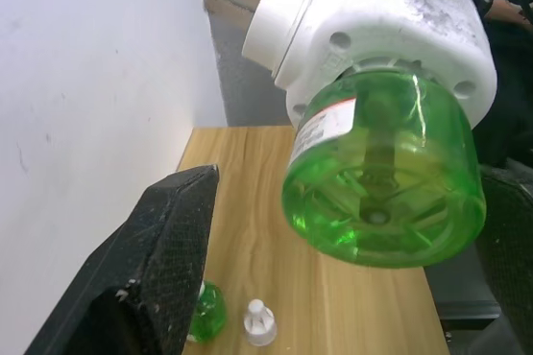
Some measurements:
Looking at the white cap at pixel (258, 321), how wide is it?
2.6 centimetres

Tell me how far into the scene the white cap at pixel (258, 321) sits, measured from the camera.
31.9 centimetres

